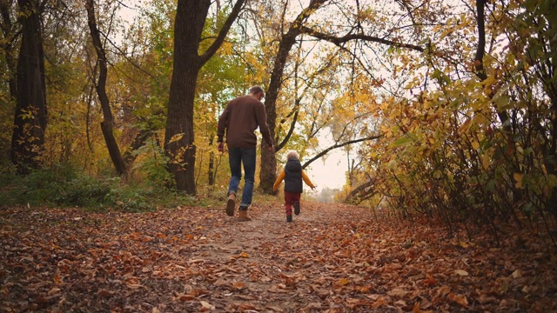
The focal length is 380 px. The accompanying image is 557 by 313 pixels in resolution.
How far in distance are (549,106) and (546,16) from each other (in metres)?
0.78

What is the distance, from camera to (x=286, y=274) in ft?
13.0

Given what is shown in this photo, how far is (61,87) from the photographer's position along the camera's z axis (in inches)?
557

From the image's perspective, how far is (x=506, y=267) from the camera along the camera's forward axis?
10.1ft

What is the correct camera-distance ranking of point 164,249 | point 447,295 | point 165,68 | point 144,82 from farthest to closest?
point 144,82 → point 165,68 → point 164,249 → point 447,295

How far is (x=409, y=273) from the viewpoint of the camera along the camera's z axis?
11.4 feet

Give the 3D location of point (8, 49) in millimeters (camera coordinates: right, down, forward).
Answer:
(-8407, -3344, 11922)

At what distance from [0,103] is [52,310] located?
12517mm

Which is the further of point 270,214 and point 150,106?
point 150,106

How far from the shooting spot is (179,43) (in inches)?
343

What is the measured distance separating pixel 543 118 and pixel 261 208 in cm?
771

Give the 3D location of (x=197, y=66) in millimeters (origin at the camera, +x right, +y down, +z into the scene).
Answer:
(-1874, -2097, 8922)

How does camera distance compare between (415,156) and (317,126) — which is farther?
(317,126)

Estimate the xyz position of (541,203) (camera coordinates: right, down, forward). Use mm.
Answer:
(2289, 405, 3332)

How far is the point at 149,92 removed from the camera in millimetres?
16016

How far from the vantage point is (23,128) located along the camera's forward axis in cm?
985

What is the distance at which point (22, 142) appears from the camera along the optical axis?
9.34 m

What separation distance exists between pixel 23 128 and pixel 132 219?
6433 mm

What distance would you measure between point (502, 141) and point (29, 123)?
1100cm

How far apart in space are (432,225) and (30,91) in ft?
36.6

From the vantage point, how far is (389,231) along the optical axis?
220 inches

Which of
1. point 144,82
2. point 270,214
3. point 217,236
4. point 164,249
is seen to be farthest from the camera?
point 144,82

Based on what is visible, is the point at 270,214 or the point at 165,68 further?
the point at 165,68
